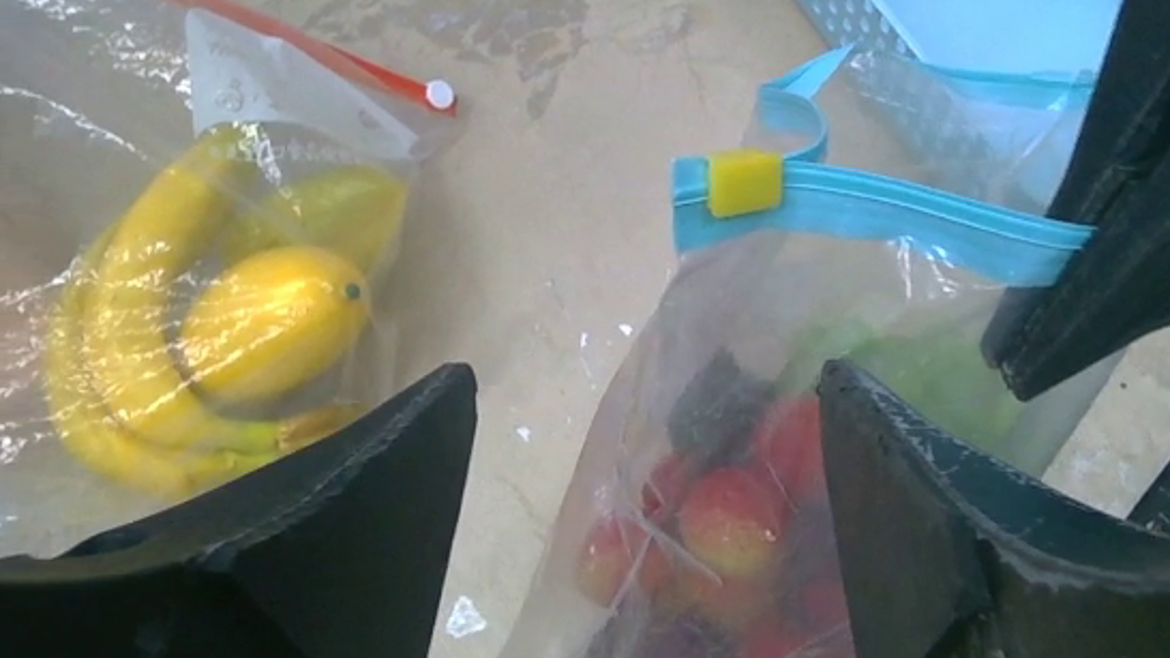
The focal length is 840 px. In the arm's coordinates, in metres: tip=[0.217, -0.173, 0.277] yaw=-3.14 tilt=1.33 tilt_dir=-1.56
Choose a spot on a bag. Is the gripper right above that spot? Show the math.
Bag: at (206, 168)
Going straight down, the gripper lands at: (690, 571)
Error right in the image ~ -0.194 m
Error up in the image ~ 0.137 m
Image right, in the arm's axes = (cos(yaw), sin(yaw)) = (cos(-3.14), sin(-3.14)) = (-1.000, -0.002)
Image up, in the arm's axes = (-sin(yaw), cos(yaw)) = (0.002, -1.000)
Move = error right * image right + error up * image up = -0.194 * (-1.000, -0.002) + 0.137 * (0.002, -1.000) = (0.194, -0.137) m
New position = tip + move = (0.217, -0.173) + (0.194, -0.137) = (0.411, -0.310) m
Distance to move = sqrt(0.194**2 + (-0.137)**2) = 0.237 m
Lined up (within 0.02 m)? 0.237 >= 0.02, so no
